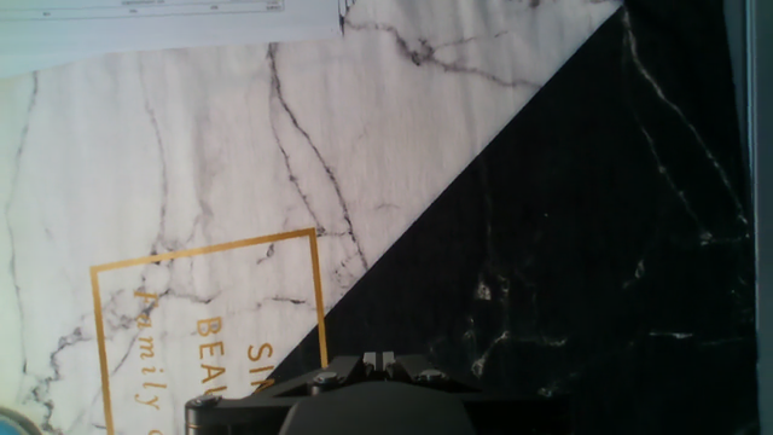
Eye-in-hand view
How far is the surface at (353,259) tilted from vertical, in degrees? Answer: 90°.
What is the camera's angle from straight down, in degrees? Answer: 4°.
